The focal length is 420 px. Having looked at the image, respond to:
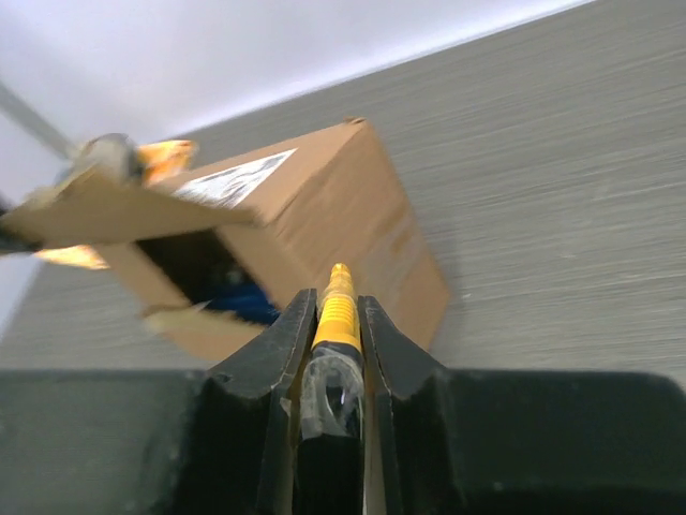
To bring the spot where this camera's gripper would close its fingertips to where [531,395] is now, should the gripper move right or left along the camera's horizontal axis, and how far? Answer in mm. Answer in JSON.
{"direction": "right", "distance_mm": 18}

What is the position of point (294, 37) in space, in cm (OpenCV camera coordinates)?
(-7.9, -34.3, 65.1)

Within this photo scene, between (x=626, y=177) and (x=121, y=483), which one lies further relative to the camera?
(x=626, y=177)

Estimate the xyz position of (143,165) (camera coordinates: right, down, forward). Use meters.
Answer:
(-0.339, -0.153, 0.702)

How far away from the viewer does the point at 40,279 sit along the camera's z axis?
692 millimetres

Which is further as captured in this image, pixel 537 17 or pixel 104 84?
pixel 104 84

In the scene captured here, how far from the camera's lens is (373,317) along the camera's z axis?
0.387 feet

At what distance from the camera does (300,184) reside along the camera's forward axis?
217 millimetres

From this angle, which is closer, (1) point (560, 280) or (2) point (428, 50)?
(1) point (560, 280)

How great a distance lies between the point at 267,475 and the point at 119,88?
872mm

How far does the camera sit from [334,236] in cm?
23.9

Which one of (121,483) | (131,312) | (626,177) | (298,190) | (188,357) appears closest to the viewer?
(121,483)

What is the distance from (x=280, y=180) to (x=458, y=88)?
0.410m

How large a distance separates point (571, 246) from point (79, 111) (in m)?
0.884

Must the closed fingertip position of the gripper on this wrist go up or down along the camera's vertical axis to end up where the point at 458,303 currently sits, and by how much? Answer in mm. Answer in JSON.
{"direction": "down", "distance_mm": 25}

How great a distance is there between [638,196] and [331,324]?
1.277 feet

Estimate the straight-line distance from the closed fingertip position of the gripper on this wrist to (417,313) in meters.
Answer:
0.197

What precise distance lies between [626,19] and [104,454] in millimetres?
662

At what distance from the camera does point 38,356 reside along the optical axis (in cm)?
58.3

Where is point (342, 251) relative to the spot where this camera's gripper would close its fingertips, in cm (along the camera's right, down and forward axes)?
(0.2, -2.1, 9.6)

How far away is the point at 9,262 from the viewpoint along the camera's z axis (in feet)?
2.390

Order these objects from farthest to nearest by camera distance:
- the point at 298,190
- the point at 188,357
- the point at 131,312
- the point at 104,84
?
1. the point at 104,84
2. the point at 131,312
3. the point at 188,357
4. the point at 298,190

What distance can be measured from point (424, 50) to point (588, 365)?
0.502 m

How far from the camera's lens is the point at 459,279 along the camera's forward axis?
15.75 inches

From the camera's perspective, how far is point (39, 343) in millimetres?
599

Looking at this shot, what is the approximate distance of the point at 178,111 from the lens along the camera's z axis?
0.789 m

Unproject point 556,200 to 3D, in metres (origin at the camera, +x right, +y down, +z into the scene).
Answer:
(0.207, -0.055, 0.407)
